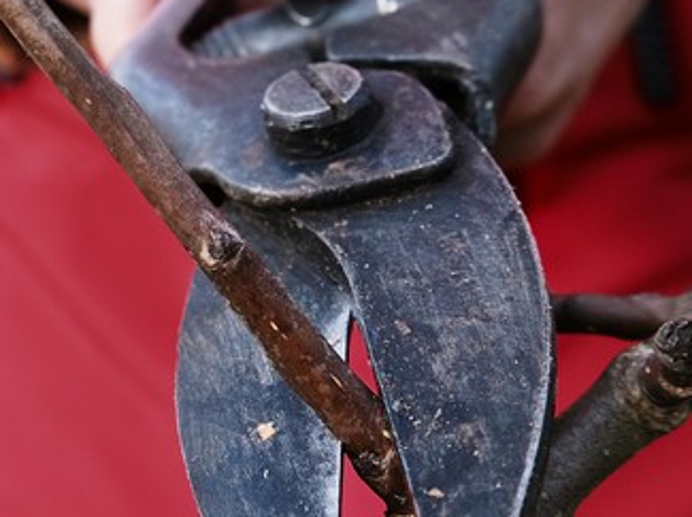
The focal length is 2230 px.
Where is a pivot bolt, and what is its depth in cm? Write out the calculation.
Location: (318, 109)
Edges: (265, 122), (373, 96)
Size in the image = √((373 − 265)² + (122 − 96)²) = 111 px
True size ≈ 1.7 cm
Distance from the camera = focal length × true size ÷ size in the image = 2230 × 1.7 ÷ 111 = 34.2 cm
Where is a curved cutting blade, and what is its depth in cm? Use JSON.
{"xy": [456, 358], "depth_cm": 30.1}
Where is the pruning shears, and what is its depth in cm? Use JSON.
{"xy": [363, 252], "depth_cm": 32.4}
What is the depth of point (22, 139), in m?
0.497
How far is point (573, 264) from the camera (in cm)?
45.8
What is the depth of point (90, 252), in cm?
48.7
